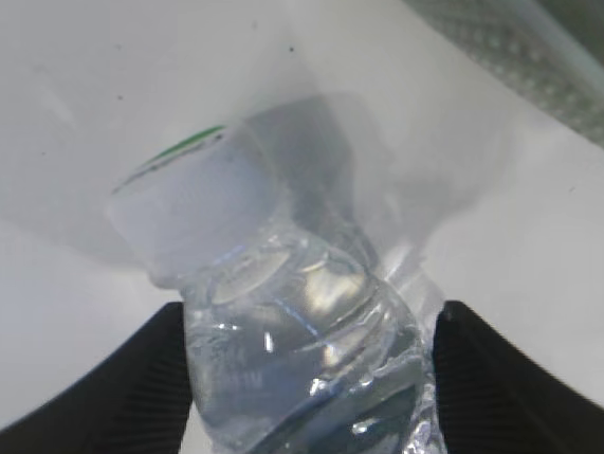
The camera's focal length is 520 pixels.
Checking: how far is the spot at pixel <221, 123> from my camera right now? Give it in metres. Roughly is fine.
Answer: I'd say 0.13 meters.
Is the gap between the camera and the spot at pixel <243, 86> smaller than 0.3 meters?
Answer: yes
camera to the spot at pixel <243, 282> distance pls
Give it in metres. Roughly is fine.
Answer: That's 0.13 meters.
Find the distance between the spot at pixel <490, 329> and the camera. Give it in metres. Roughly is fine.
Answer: Looks like 0.10 meters.
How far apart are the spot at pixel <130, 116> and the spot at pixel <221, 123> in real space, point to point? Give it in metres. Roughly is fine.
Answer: approx 0.02 meters
